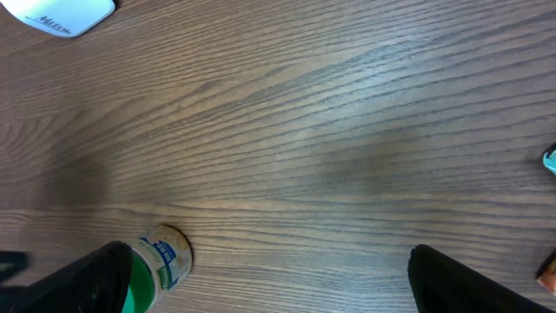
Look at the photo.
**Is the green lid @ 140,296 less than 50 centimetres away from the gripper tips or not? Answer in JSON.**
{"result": true}

